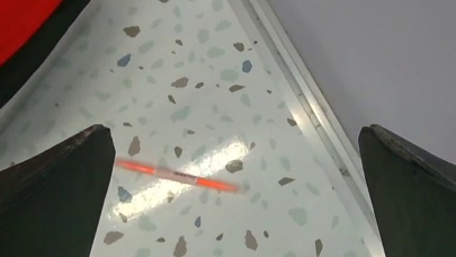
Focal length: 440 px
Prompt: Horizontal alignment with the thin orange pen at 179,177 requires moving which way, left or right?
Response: left

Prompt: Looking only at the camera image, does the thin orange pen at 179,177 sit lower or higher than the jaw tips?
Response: lower

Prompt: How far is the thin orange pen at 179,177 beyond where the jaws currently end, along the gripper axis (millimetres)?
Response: 145

